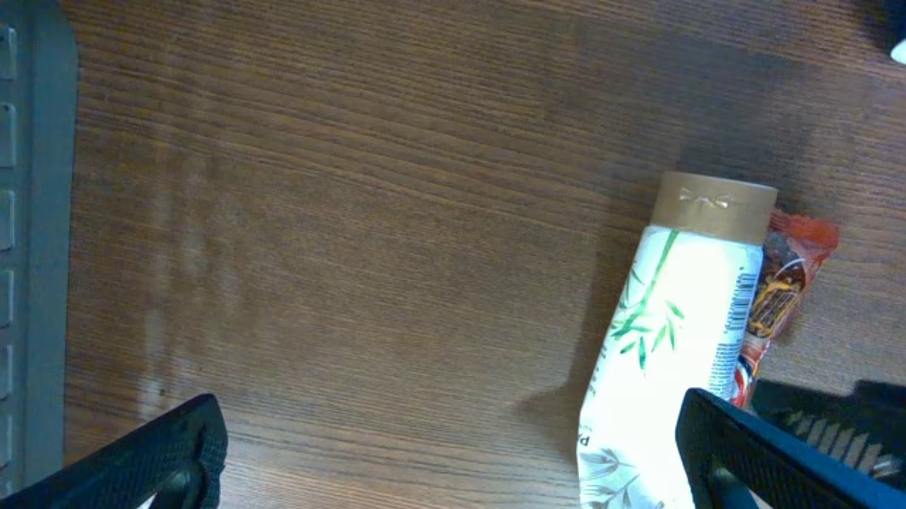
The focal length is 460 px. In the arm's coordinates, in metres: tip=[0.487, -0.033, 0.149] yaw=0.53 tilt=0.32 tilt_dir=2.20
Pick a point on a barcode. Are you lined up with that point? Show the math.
Barcode: at (746, 280)
Spot straight below the gripper: (462, 276)
Error right in the picture ≈ 0.123 m
Error up in the picture ≈ 0.009 m
Picture right, in the arm's axes = (cos(yaw), sin(yaw)) = (cos(0.53), sin(0.53)) = (0.863, 0.506)
Picture up, in the arm's axes = (-sin(yaw), cos(yaw)) = (-0.506, 0.863)
Move = error right × picture right + error up × picture up = 0.123 × (0.863, 0.506) + 0.009 × (-0.506, 0.863) = (0.102, 0.070) m
New position = tip + move = (0.487, -0.033) + (0.102, 0.070) = (0.589, 0.037) m
Length of the move = √(0.102² + 0.070²) = 0.124 m
Lined up (within 0.02 m)? 0.124 ≥ 0.02, so no
